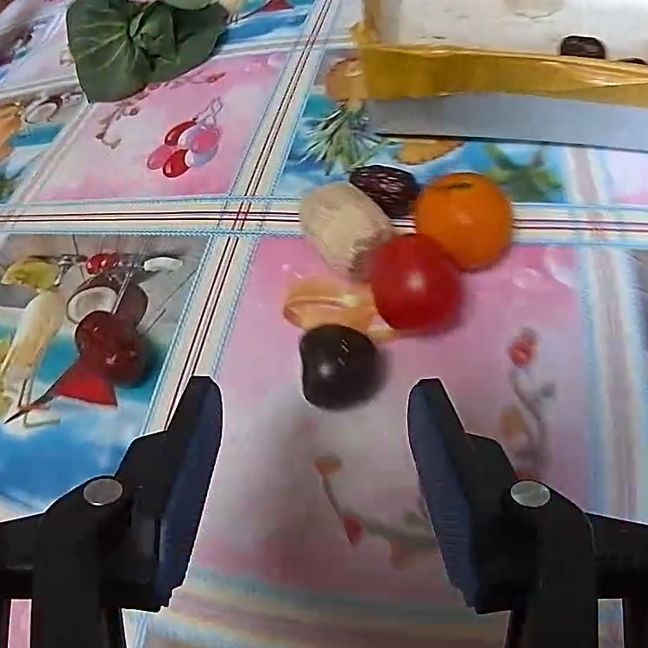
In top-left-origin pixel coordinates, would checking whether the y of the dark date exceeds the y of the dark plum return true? No.
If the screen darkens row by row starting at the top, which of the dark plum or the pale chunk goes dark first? The pale chunk.
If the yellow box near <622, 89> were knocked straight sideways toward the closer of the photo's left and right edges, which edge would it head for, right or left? Right.
